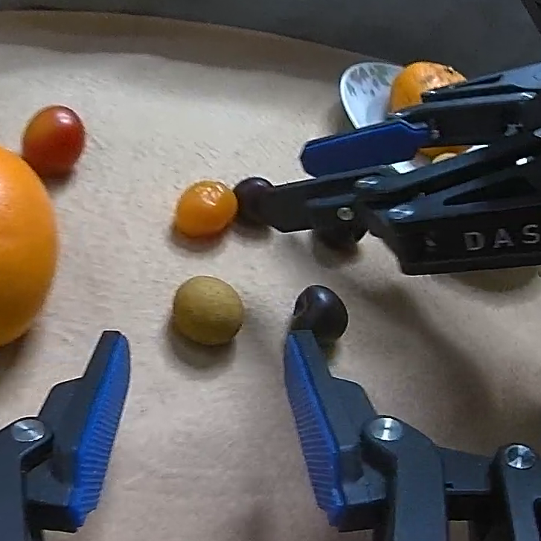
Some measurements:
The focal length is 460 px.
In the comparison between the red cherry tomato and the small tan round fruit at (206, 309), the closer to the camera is the small tan round fruit.
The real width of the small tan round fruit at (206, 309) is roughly twenty-six millimetres.
